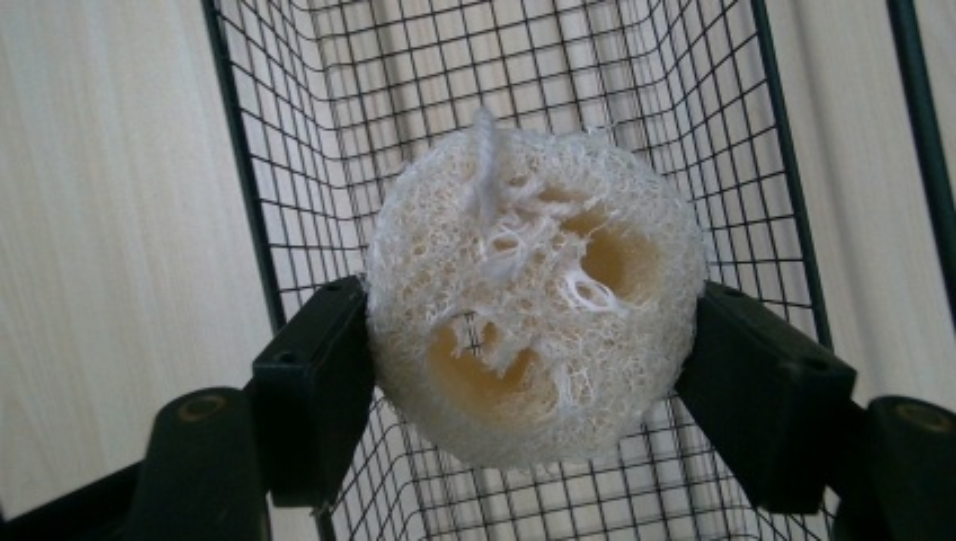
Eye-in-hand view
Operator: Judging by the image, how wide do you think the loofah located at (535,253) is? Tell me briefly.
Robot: Something like 5.8 cm.
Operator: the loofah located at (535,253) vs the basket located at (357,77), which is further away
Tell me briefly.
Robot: The basket sits farther back.
